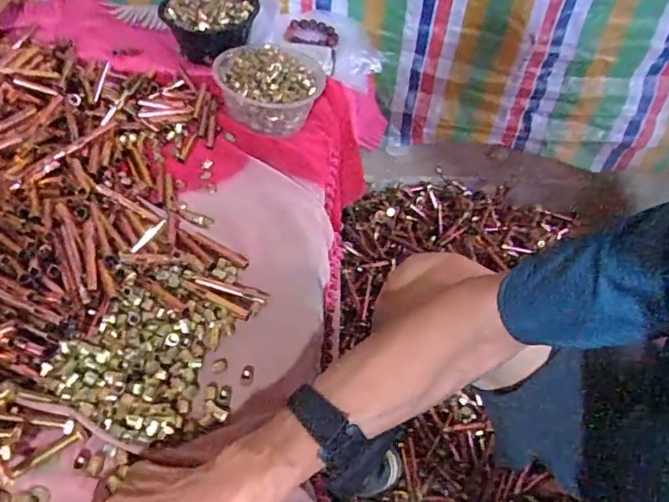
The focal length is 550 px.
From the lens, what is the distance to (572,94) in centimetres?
114.5

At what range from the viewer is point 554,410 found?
0.880 meters

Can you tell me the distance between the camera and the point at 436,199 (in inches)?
51.17

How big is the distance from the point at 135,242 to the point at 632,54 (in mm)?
1033

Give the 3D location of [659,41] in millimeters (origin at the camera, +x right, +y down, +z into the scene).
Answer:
(648, -417, 1091)

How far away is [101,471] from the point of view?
47.7 cm

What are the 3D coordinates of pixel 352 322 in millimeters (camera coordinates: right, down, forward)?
(33, 133, 1018)

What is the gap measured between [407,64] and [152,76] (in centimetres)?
54.5

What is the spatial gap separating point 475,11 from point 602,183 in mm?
669

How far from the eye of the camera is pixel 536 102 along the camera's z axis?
1.163m

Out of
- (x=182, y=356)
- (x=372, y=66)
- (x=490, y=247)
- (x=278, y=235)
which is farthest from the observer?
(x=490, y=247)

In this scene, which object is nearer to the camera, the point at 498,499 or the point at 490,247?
the point at 498,499

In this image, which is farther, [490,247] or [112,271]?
[490,247]

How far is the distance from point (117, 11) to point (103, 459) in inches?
33.79

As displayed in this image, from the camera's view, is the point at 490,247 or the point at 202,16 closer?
the point at 202,16

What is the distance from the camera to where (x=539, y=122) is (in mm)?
1189

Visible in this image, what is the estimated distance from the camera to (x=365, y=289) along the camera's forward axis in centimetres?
106.9

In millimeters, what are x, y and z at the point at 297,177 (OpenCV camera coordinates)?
(-53, -103, 772)

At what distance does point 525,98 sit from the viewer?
1161 mm

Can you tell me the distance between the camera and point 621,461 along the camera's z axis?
32.92 inches

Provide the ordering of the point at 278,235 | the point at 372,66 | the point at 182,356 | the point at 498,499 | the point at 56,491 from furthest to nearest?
the point at 372,66 > the point at 498,499 > the point at 278,235 > the point at 182,356 > the point at 56,491

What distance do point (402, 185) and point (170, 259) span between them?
925 millimetres

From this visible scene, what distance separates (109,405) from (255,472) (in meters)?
0.184
